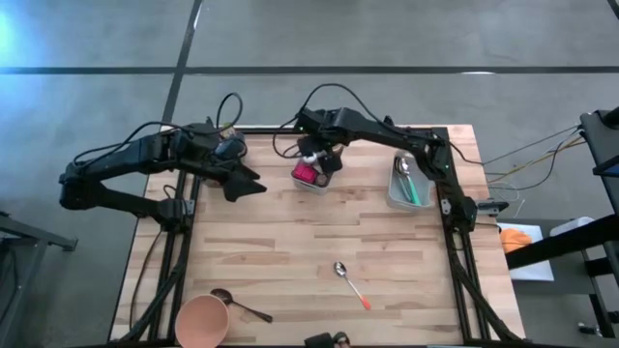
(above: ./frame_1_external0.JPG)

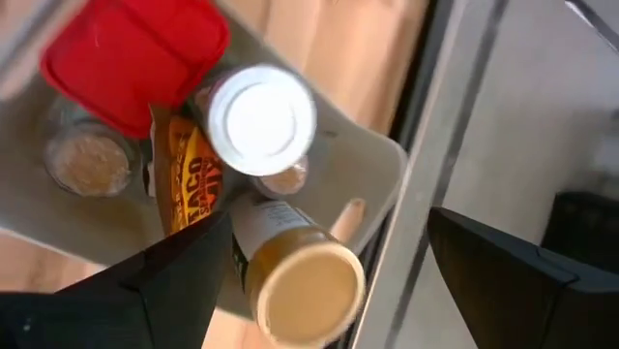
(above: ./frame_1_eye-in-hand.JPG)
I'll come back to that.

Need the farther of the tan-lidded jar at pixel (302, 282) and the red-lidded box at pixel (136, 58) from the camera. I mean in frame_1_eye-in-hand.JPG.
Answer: The tan-lidded jar
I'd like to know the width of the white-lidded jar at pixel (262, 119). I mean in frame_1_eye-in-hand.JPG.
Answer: 1.8 inches
